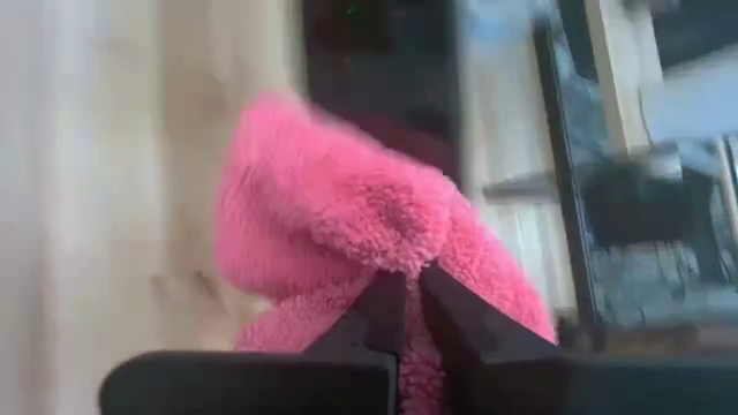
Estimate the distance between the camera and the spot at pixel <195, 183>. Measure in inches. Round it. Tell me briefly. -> 9 inches, roughly.
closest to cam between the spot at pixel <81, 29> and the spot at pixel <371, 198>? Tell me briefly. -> Going with the spot at pixel <371, 198>.
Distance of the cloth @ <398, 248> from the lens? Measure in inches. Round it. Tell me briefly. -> Approximately 3 inches.
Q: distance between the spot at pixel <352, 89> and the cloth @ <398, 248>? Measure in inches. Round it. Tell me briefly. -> Estimated: 10 inches.
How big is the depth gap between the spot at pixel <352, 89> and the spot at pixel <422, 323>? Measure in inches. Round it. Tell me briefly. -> My estimate is 9 inches.
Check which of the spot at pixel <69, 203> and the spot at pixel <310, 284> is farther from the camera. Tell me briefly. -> The spot at pixel <69, 203> sits farther back.
